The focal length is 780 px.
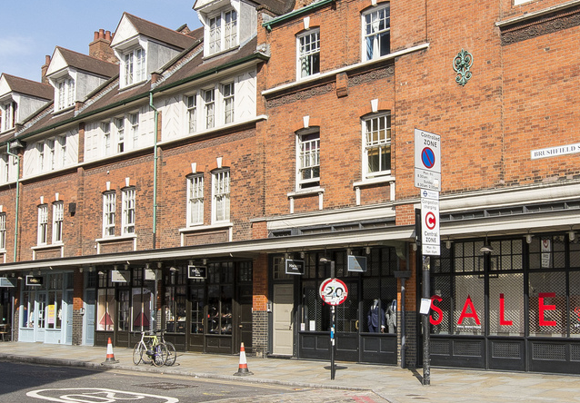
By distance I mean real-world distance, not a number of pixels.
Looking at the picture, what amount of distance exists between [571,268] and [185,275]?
15.4 meters

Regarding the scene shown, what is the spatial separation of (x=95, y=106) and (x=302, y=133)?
13.9 m

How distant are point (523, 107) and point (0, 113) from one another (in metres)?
36.0

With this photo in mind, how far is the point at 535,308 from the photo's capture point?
17.8 metres

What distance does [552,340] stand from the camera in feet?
56.6

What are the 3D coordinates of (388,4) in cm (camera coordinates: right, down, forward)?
(285, -566, 2207)

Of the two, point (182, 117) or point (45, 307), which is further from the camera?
point (45, 307)

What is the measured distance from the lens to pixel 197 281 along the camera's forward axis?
28.2 metres

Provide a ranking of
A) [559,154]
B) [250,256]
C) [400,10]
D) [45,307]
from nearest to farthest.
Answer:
[559,154], [400,10], [250,256], [45,307]

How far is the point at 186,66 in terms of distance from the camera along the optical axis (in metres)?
31.7

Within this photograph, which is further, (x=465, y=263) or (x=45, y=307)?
(x=45, y=307)

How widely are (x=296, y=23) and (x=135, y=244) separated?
37.9ft

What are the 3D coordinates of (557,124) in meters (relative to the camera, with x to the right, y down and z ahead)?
(6.16, -1.77, 17.40)

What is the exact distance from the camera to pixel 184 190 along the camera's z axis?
2885 cm

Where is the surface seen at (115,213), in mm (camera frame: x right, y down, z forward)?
(-7125, 489, 32961)

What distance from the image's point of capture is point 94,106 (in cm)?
3511

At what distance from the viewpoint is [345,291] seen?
17279 mm

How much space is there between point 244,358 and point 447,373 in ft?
16.5

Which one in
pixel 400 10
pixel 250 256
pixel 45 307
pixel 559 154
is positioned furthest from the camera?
pixel 45 307

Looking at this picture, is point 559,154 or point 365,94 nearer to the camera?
point 559,154

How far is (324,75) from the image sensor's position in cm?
2322

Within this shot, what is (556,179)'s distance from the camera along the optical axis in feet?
56.6

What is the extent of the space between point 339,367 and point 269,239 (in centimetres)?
492
